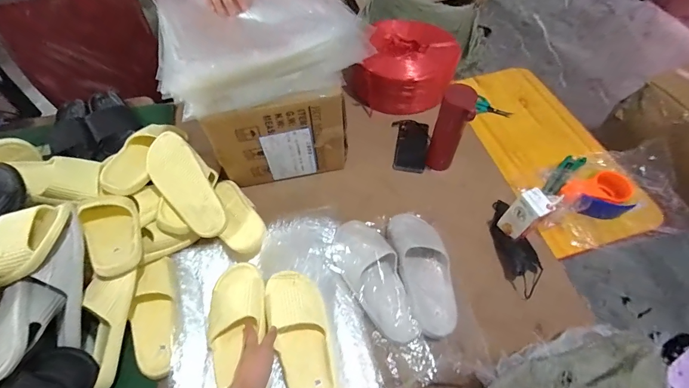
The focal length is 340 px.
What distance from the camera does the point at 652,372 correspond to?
0.526 m

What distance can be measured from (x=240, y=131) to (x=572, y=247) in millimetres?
725

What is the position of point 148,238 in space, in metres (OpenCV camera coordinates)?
(-0.406, 0.092, 0.705)

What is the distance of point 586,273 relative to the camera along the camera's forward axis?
1280 mm

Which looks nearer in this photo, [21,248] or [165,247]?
[21,248]

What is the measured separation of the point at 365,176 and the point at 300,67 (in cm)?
31.3

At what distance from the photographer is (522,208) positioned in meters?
0.665

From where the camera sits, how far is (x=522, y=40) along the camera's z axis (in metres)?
1.881

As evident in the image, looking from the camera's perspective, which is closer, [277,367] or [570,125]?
[277,367]

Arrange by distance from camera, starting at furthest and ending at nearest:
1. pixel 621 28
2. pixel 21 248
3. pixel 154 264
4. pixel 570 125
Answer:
pixel 621 28, pixel 570 125, pixel 154 264, pixel 21 248

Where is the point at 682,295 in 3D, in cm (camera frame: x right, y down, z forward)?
(111.6, 33.7, 115.6)

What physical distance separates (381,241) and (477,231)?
21.4 centimetres

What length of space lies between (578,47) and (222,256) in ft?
6.863

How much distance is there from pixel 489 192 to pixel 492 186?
19 mm

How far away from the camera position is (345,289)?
2.197 ft

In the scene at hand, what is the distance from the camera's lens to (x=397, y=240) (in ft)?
2.234

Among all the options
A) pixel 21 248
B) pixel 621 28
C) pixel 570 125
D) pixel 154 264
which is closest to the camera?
pixel 21 248

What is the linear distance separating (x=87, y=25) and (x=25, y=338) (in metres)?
1.024

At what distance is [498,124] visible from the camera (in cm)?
91.2

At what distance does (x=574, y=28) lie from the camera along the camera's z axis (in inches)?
74.93

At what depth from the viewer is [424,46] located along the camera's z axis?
2.975 feet

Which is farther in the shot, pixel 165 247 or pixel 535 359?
pixel 165 247

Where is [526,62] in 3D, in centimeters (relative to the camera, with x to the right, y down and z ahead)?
(94.5, -68.5, 182.2)
